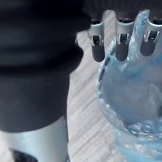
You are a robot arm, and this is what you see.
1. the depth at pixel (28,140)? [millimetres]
Maybe 70 mm.
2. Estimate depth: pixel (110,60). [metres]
I'd estimate 0.314 m.
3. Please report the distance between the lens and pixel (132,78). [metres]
Looks like 0.328 m.
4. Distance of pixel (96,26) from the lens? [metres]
I'd estimate 0.140 m.
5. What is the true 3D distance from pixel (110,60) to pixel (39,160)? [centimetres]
I get 26.2 cm.
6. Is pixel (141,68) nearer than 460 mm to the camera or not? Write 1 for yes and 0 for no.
1
